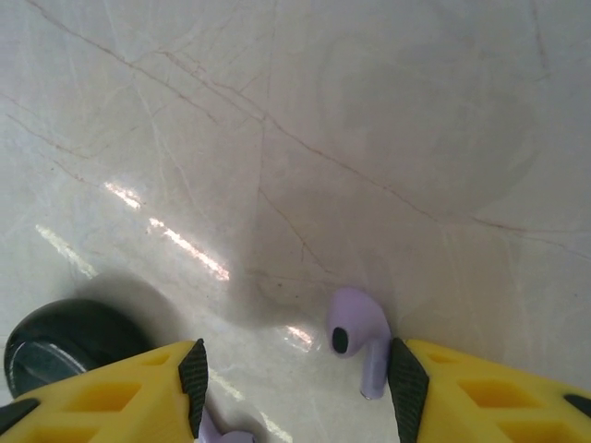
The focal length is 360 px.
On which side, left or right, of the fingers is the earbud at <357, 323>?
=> right
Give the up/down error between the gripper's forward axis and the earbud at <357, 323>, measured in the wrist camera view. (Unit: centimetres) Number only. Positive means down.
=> -1.4
